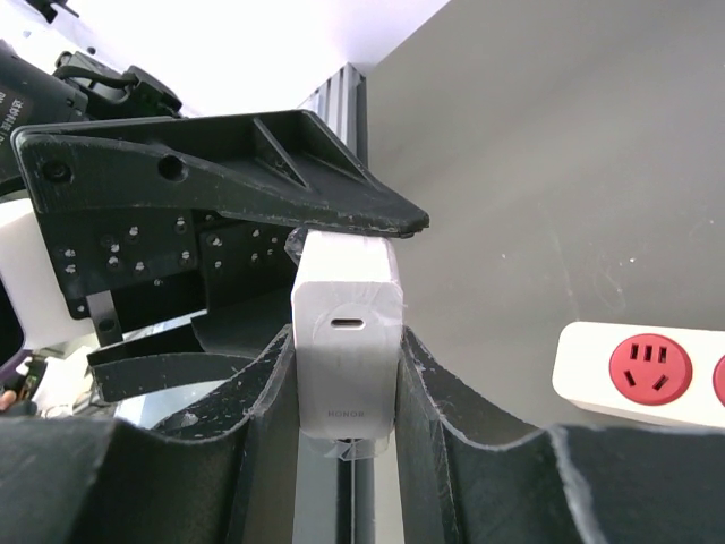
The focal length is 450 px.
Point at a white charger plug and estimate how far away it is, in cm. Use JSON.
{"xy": [346, 340], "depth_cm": 11.9}
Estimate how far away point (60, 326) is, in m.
0.169
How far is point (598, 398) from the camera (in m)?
0.234
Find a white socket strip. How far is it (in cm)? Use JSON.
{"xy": [633, 374], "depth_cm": 22.5}
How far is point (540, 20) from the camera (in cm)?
43.0
